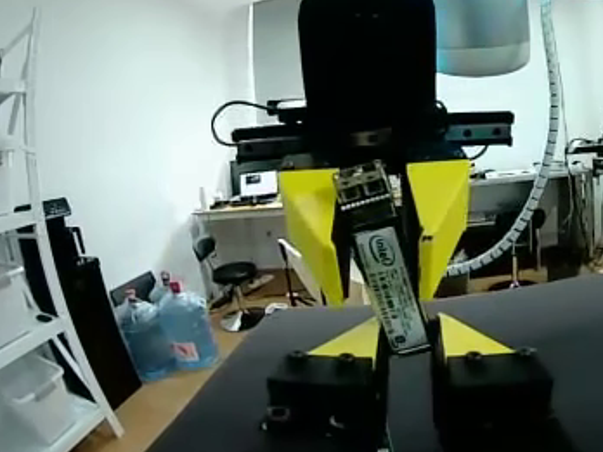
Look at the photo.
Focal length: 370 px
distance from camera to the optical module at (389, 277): 0.3ft.
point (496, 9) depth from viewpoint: 0.7ft.
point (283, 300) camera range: 9.2ft.
